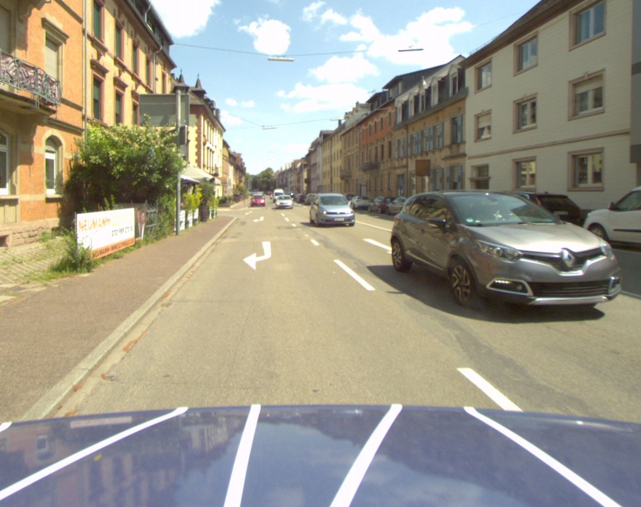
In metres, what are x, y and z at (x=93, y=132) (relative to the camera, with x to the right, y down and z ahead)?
(-9.14, -4.81, 15.02)

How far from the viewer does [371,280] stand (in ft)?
27.5

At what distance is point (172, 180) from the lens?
549 inches

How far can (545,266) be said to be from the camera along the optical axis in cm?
539

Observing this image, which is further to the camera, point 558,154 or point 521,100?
point 521,100

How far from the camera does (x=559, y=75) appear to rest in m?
19.7

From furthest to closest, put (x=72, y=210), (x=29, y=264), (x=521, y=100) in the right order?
(x=521, y=100) → (x=72, y=210) → (x=29, y=264)

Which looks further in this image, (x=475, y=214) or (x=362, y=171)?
(x=362, y=171)

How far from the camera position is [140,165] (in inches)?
523

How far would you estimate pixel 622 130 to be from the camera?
16.9 meters

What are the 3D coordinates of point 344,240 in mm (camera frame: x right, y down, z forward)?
(712, -534, 15318)

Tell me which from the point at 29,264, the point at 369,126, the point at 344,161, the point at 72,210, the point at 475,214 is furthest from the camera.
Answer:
the point at 344,161

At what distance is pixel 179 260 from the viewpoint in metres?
10.4

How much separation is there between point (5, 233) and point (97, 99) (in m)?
8.51

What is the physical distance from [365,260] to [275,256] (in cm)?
236

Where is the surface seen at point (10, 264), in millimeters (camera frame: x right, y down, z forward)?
(-7130, 287, 8674)

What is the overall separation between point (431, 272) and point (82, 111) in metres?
14.2

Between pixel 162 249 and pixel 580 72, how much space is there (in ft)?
60.4

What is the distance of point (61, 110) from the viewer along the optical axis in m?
12.8

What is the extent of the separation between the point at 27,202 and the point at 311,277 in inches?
360

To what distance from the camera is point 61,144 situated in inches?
508

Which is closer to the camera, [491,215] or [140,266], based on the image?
[491,215]

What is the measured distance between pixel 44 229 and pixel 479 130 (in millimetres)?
24475
